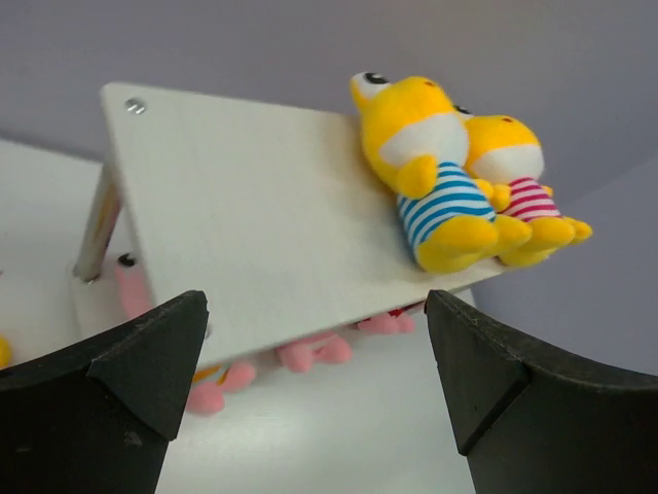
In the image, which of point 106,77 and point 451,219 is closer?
point 451,219

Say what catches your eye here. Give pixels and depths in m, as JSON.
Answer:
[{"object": "top board", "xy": [257, 216], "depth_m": 0.288}]

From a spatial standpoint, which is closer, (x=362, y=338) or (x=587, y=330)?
(x=362, y=338)

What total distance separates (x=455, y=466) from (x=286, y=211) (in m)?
0.659

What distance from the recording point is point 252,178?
0.986 ft

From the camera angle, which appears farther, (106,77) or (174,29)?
(106,77)

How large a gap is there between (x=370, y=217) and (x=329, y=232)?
53mm

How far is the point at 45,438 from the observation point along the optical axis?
6.7 cm

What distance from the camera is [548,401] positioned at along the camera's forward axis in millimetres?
68

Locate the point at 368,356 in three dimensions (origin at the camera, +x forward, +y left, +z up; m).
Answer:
(0.734, -0.067, -0.189)

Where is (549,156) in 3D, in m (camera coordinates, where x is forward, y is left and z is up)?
(0.733, -0.400, 0.176)

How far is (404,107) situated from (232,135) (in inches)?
5.63

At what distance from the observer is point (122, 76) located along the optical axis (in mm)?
485

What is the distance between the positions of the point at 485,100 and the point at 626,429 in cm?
62.1

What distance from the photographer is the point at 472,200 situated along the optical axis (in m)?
0.327

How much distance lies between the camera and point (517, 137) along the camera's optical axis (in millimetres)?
428

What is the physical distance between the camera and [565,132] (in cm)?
67.6

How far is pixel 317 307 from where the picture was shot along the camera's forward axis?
0.283 m
